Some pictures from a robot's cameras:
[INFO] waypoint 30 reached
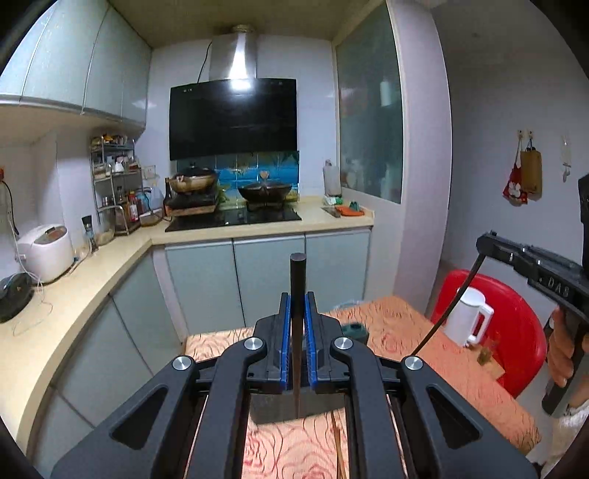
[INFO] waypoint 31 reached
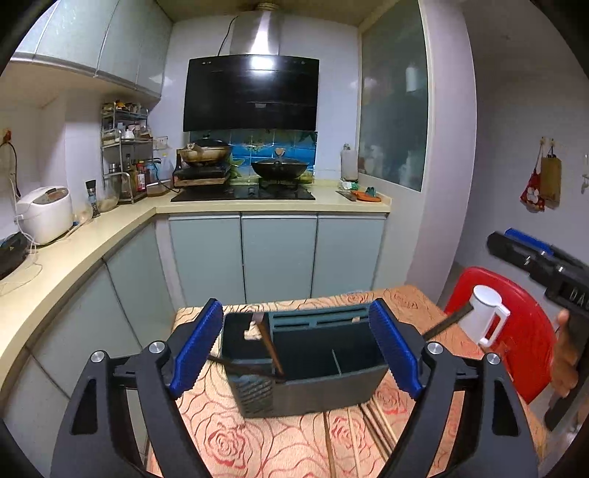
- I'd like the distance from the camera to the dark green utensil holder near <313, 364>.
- 277 mm
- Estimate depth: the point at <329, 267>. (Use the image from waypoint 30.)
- 1255 mm
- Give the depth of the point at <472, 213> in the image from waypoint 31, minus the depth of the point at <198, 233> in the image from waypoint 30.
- 708 mm
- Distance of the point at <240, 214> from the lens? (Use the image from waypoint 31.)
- 1029 mm
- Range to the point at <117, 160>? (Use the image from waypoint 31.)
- 934 mm
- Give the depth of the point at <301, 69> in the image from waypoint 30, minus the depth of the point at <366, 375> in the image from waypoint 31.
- 1068 mm
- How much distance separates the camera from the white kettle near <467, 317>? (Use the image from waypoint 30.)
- 643 mm
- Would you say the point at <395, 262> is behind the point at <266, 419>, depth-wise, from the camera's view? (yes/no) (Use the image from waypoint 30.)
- yes
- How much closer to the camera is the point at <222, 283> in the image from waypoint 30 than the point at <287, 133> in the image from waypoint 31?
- 251 mm
